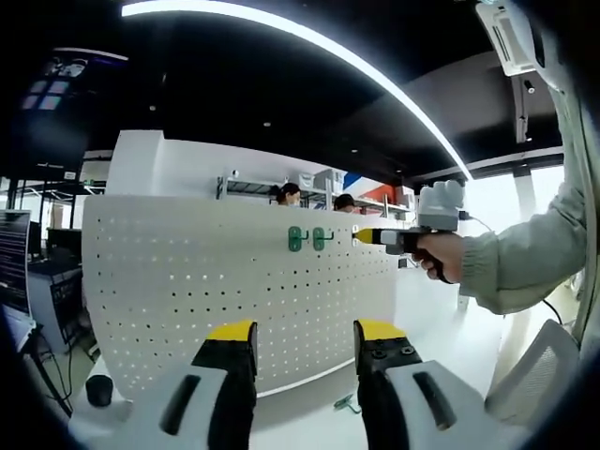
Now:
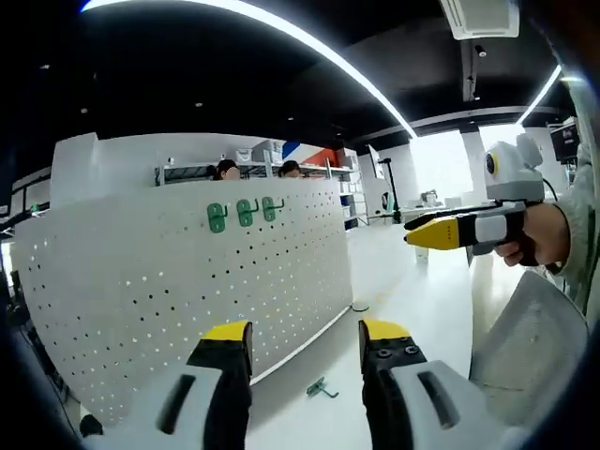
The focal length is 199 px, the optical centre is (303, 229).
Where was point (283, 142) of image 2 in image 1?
[345, 173]
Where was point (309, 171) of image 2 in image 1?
[367, 205]
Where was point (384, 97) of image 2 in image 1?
[443, 135]
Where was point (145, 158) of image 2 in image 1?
[210, 165]
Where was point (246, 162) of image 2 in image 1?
[307, 188]
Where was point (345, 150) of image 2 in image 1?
[403, 188]
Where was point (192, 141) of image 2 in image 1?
[257, 158]
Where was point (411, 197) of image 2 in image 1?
hidden
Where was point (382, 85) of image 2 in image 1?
[441, 124]
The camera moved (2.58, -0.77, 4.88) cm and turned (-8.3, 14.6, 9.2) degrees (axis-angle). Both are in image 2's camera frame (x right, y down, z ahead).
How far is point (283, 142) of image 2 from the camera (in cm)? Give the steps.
Match in image 1: (345, 173)
Lens distortion: small
Without the rotation = (345, 173) rotated by (8.3, -14.6, -9.2) degrees = (282, 139)
Disparity in y = 139 - 142 = -3 px, too small to triangulate
Depth ≈ 385.7 cm
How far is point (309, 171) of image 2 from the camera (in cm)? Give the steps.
Match in image 1: (367, 205)
Lens distortion: small
Without the rotation = (367, 205) rotated by (8.3, -14.6, -9.2) degrees = (309, 171)
Disparity in x = 309 - 309 = 0 px, too small to triangulate
Depth ≈ 377.1 cm
